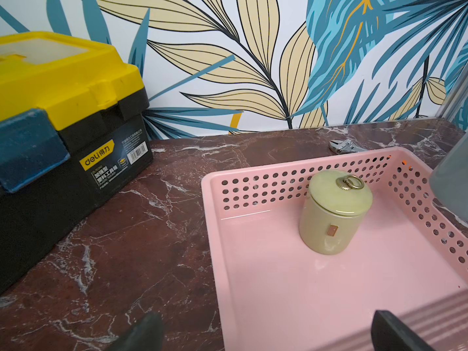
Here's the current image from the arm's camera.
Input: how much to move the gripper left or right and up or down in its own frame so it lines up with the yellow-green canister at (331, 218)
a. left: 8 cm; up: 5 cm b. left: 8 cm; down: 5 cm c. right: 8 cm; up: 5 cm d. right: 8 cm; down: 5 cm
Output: d
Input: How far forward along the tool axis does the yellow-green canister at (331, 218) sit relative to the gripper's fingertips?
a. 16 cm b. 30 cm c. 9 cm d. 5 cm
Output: a
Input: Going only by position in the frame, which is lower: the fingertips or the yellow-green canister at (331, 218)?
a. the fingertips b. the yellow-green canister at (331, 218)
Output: a
